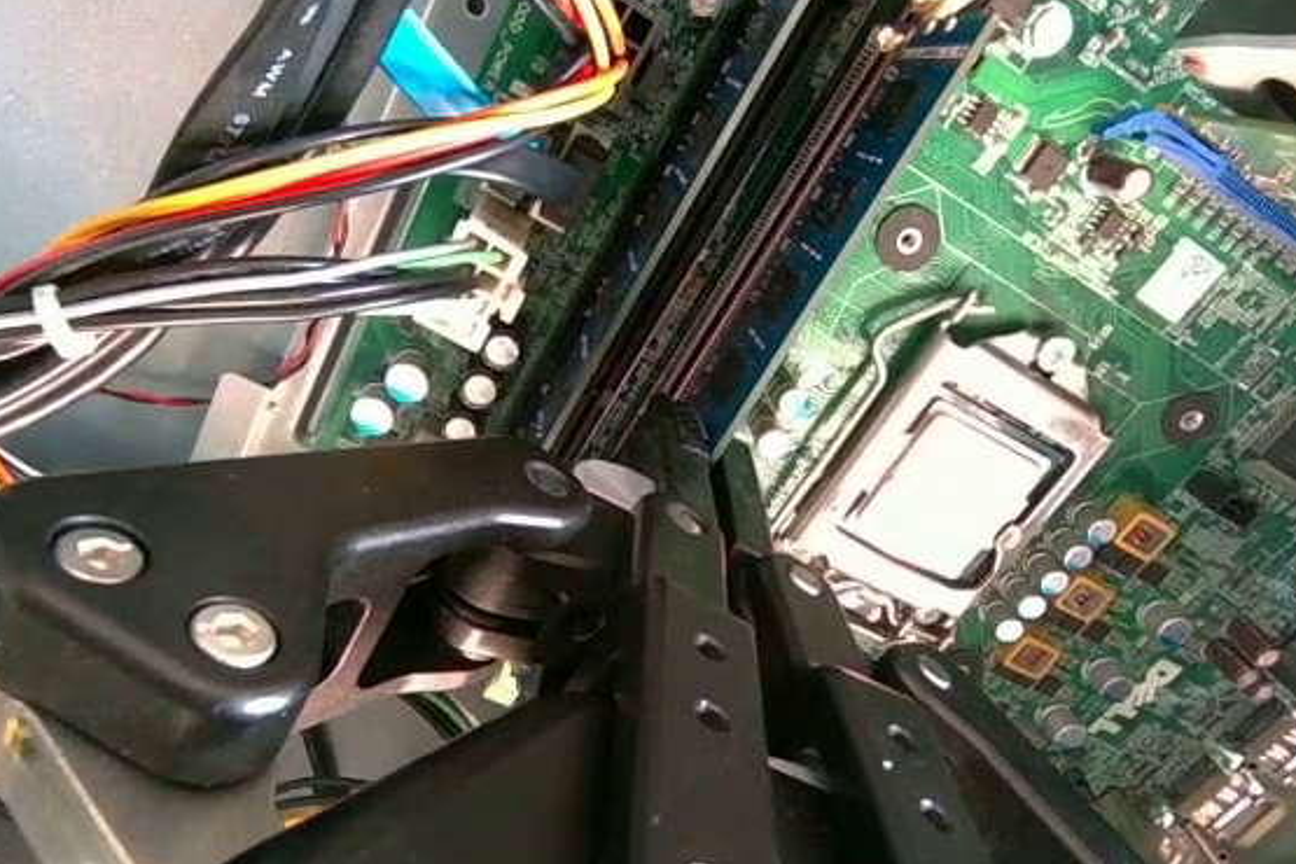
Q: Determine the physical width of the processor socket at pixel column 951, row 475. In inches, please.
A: Best guess: 2.2 inches.
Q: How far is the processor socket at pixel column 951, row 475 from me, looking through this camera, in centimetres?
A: 18.7 centimetres from the camera.
